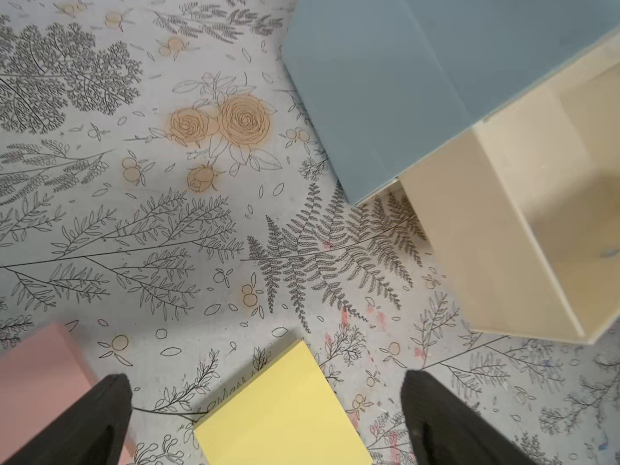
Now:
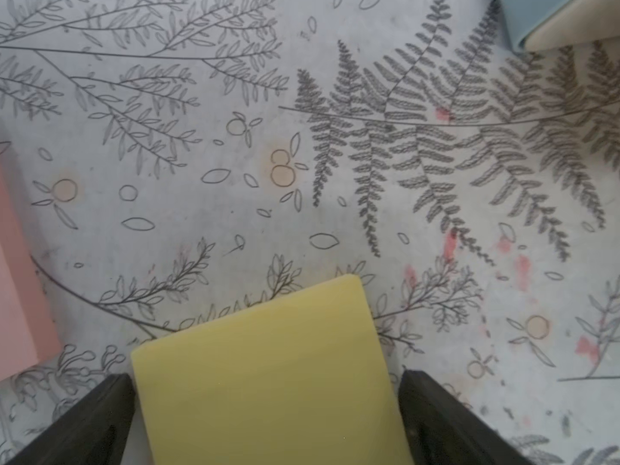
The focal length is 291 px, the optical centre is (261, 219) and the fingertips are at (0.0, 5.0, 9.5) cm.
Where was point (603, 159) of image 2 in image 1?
[405, 251]
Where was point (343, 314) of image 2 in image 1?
[306, 370]
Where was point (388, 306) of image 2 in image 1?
[320, 360]
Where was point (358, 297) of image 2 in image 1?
[311, 358]
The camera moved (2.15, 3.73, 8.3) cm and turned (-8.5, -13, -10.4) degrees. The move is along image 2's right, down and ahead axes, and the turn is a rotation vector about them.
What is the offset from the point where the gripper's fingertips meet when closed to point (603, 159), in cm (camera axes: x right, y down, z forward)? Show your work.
In image 1: (405, 251)
Lens distortion: small
With the camera's turn undone = (405, 251) rotated by (8.5, 13, 10.4) degrees = (491, 245)
Parallax in x = 491 - 603 = -112 px
Pixels from centre = 491 - 261 = 230 px
Depth = (focal length × move right - pixels from centre × move ahead) / parallax = (291 × 2.15 - 230 × 8.3) / (-112) = (625.65 - 1909) / (-112) = -1283.35 / (-112) = 11.5 cm
Right of the camera ≈ 13.6 cm
Down from the camera ≈ -2.2 cm
Offset = (right, down, depth) - fingertips = (13.6, -2.2, 11.5) - (0.0, 5.0, 9.5) = (13.6, -7.2, 2.0) cm
Between the fingers? no
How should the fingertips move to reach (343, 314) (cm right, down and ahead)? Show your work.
In image 1: (306, 370)
Lens distortion: small, but non-square pixels can throw off triangulation
Estimated depth ≈ 9.3 cm
Right of the camera ≈ 2.6 cm
Down from the camera ≈ 2.8 cm
Offset = (right, down, depth) - fingertips = (2.6, 2.8, 9.3) - (0.0, 5.0, 9.5) = (2.6, -2.2, -0.2) cm
Between the fingers? no
